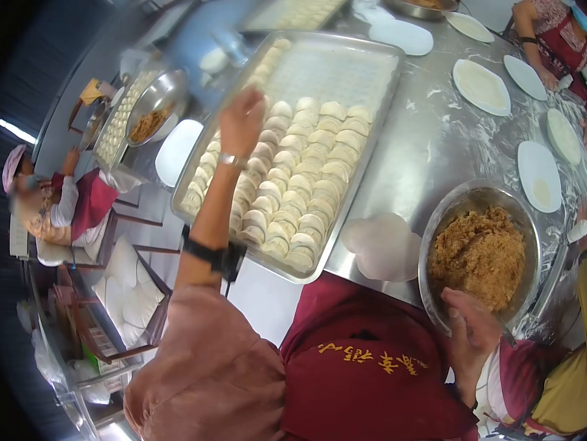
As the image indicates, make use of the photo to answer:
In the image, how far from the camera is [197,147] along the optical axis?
0.497m

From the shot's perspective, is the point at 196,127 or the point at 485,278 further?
the point at 196,127

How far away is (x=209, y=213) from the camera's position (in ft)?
0.974

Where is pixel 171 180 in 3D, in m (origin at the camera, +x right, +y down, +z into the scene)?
(-0.344, -0.109, 0.560)

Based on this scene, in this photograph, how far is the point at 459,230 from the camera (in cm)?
31.9

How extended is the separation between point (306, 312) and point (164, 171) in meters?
0.530

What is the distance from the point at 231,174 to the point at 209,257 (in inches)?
4.61

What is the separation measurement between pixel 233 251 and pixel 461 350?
1.161ft

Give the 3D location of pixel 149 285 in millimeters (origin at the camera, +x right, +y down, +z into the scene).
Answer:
(-551, 242, 707)

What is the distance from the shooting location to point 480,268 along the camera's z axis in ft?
0.846

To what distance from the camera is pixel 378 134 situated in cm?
38.7

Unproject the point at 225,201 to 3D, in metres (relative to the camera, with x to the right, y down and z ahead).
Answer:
(-0.097, -0.027, 0.310)

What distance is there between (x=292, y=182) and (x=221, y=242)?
0.644 feet

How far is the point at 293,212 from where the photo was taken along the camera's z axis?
425mm

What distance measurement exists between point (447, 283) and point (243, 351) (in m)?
0.356

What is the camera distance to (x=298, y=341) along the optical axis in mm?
378

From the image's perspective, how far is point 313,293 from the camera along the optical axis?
0.493 meters

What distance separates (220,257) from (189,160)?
0.307 meters

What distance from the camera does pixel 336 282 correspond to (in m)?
0.473

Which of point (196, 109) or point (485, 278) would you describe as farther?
point (196, 109)
